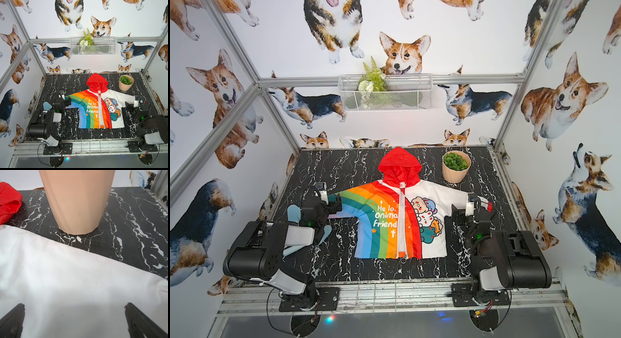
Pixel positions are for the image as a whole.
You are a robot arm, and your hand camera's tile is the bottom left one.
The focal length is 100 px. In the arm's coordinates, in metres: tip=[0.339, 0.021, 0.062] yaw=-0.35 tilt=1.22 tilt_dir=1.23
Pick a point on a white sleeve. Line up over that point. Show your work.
White sleeve: pixel (75, 278)
Where the gripper would land: (77, 320)
Error right in the picture ≈ -0.002 m
Error up in the picture ≈ 0.052 m
Picture right, in the arm's axes = (cos(yaw), sin(yaw)) = (cos(-0.35), sin(-0.35)) = (0.939, -0.343)
Picture up, in the arm's axes = (-sin(yaw), cos(yaw)) = (0.343, 0.939)
Move = error right × picture right + error up × picture up = -0.002 × (0.939, -0.343) + 0.052 × (0.343, 0.939) = (0.016, 0.050) m
New position = tip + move = (0.339, 0.021) + (0.016, 0.050) = (0.355, 0.071) m
Length of the move = √(0.016² + 0.050²) = 0.052 m
Lined up before the move (within 0.02 m)? 0.052 ≥ 0.02, so no
